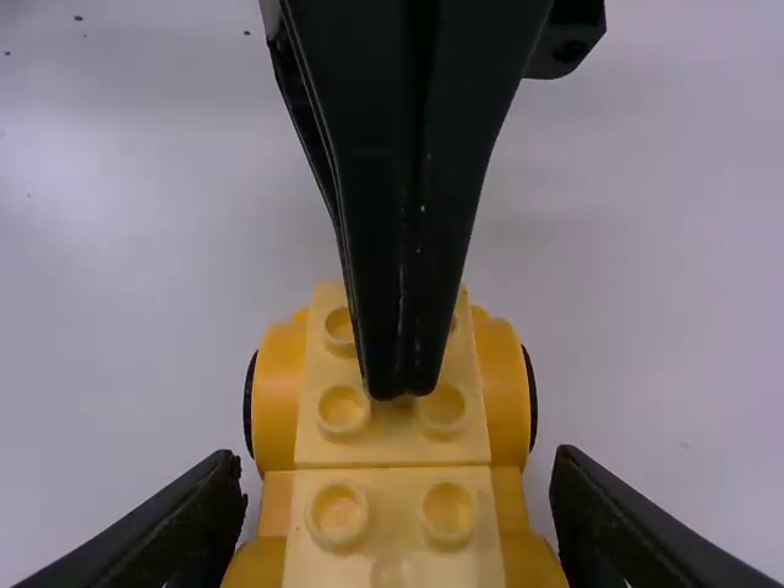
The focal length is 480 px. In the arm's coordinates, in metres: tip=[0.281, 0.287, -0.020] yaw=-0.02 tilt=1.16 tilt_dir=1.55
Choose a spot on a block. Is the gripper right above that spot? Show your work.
Block: pixel (376, 527)
Where the gripper would land: (396, 475)
Offset right in the image ~ -0.003 m
Offset up in the image ~ -0.016 m
Image right, in the arm's axes = (cos(yaw), sin(yaw)) = (cos(-0.02), sin(-0.02)) = (1.000, -0.020)
Image up, in the arm's axes = (-sin(yaw), cos(yaw)) = (0.020, 1.000)
Move = offset right * image right + offset up * image up = -0.003 * (1.000, -0.020) + (-0.016) * (0.020, 1.000) = (-0.003, -0.016) m
New position = tip + move = (0.281, 0.287) + (-0.003, -0.016) = (0.278, 0.271) m
Distance to move = sqrt((-0.003)**2 + (-0.016)**2) = 0.016 m
Lined up (within 0.02 m)? 0.016 < 0.02, so yes
